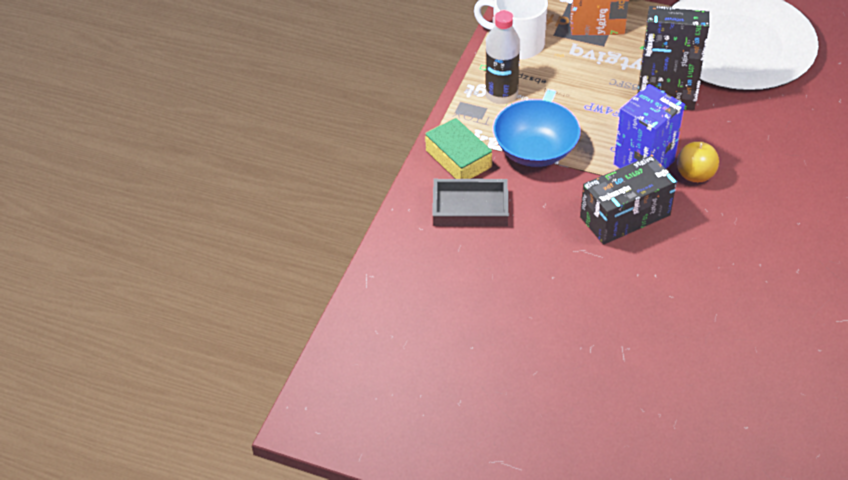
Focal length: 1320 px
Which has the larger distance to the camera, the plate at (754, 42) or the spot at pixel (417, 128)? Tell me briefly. The spot at pixel (417, 128), it's more distant.
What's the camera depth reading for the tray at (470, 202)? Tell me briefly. Close to 6.6 feet.
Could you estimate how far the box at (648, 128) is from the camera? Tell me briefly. Estimated at 6.4 feet.
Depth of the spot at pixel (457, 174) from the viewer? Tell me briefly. 6.7 feet, roughly.
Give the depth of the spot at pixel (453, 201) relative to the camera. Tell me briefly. I'd estimate 6.6 feet.
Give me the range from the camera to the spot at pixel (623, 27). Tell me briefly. Roughly 7.4 feet from the viewpoint.
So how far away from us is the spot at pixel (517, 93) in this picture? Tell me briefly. About 7.1 feet from the camera.
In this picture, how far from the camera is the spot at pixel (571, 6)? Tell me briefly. It's roughly 7.4 feet from the lens.
